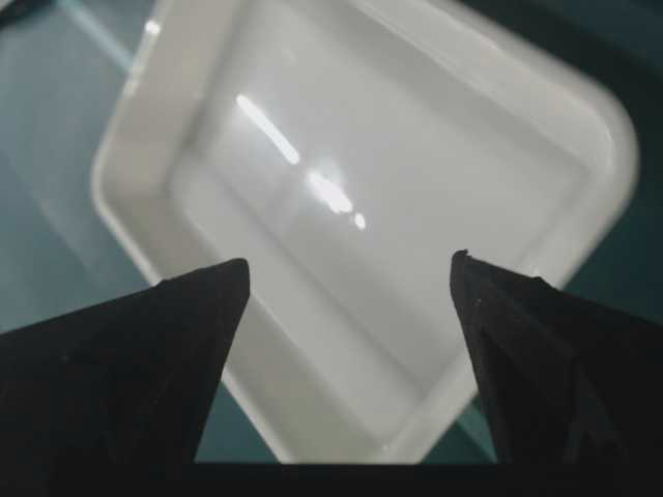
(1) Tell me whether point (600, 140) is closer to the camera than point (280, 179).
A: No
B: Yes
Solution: B: Yes
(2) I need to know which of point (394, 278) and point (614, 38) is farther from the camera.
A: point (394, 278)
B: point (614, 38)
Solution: A: point (394, 278)
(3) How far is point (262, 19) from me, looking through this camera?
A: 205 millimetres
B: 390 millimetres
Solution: B: 390 millimetres
